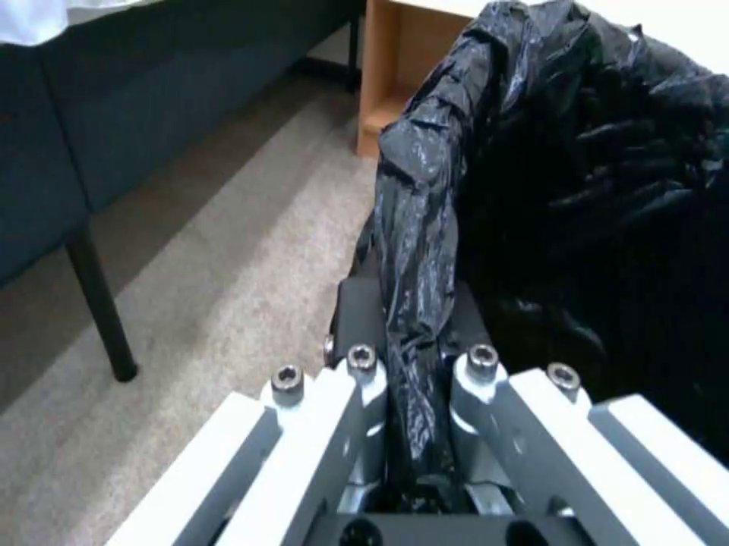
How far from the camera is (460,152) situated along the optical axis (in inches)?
5.08

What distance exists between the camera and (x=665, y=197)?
17.9 cm

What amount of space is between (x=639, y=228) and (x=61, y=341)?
663 mm

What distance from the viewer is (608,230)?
19.3 cm

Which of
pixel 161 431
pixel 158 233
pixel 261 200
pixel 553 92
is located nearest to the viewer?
pixel 553 92

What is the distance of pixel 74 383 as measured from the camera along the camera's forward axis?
47.8cm

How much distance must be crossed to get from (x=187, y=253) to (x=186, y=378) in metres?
0.215

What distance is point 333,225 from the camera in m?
0.737

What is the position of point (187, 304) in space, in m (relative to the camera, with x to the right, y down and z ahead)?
(-0.280, 0.040, 0.580)

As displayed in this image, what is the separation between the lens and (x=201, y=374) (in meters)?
0.503

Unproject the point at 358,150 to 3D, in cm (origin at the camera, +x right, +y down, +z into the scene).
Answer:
(-1.7, -22.5, 92.3)

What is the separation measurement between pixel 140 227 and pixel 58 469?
364 millimetres

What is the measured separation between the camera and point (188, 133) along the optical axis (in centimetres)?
48.4

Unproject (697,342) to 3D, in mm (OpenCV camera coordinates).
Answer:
(168, 27, 185)

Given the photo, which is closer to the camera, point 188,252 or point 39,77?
point 39,77

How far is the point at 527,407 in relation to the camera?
73 mm

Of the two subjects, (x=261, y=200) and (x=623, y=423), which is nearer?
(x=623, y=423)

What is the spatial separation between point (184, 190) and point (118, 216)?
0.412 feet

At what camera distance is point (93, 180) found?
36.5 centimetres

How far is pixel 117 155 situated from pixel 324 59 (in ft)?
3.302

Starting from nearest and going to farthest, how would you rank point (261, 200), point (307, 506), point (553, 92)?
point (307, 506) → point (553, 92) → point (261, 200)

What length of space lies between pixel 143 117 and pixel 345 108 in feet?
2.485
